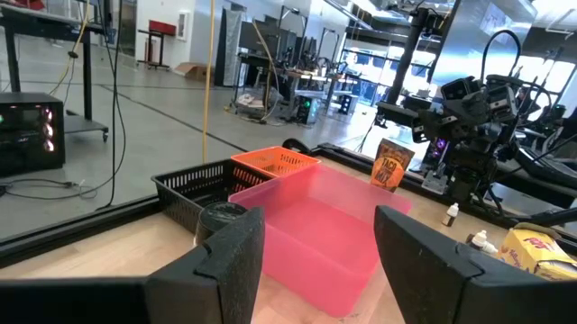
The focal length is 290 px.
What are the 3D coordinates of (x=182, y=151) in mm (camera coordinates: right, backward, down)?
(-1033, -2778, -127)

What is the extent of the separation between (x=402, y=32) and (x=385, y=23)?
309mm

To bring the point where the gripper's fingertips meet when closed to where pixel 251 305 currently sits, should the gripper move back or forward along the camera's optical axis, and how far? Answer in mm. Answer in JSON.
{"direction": "back", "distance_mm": 23}

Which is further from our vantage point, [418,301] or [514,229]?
[514,229]

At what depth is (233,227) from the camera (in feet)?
0.282

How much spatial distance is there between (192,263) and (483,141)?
2.259 ft

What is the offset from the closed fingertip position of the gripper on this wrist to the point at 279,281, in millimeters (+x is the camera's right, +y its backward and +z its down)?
(-23, -222, 113)

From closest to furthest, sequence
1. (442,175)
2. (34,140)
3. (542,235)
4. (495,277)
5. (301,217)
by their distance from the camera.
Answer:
1. (495,277)
2. (542,235)
3. (301,217)
4. (442,175)
5. (34,140)

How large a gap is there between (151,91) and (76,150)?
104.58 inches

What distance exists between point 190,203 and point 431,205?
52.5 centimetres

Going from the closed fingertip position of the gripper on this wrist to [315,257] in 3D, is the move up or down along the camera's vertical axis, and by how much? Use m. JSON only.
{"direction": "down", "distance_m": 0.074}

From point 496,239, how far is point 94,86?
4.830 metres

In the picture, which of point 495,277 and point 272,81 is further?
point 272,81

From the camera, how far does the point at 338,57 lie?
500.5cm

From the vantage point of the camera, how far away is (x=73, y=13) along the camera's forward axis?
2.253 meters

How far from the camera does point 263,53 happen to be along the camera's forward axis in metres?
4.551

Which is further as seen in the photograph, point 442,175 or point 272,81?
point 272,81

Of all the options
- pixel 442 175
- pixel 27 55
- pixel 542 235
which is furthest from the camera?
pixel 27 55

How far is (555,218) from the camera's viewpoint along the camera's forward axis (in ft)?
1.941

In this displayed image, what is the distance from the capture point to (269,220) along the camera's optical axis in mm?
450

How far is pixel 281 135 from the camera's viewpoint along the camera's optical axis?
4.071 metres

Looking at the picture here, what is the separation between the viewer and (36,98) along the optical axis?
1.850 metres

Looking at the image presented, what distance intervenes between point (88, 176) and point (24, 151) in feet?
1.252

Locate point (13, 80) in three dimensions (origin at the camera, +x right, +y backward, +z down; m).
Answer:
(-2.027, -2.117, -0.619)

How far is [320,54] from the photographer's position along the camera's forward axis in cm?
495.9

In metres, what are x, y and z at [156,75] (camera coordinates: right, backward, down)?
(-2.715, -5.859, -1.816)

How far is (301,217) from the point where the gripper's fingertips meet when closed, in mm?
379
